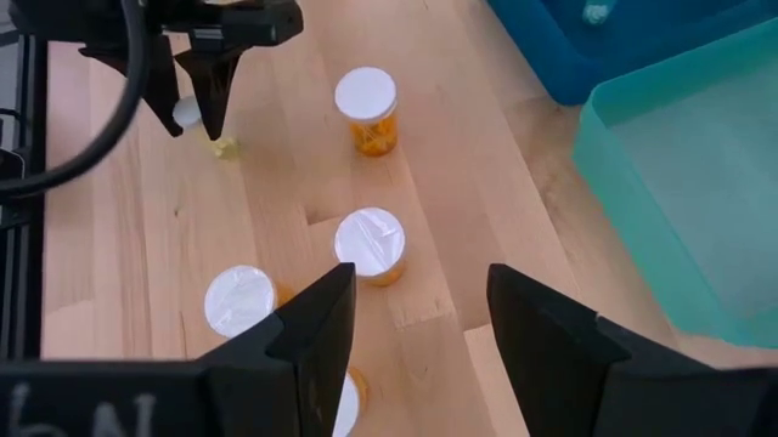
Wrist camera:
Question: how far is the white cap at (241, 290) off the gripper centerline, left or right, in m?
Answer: left by 0.103 metres

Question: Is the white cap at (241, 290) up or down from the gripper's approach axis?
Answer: down

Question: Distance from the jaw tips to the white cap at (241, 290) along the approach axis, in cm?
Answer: 12.0 centimetres

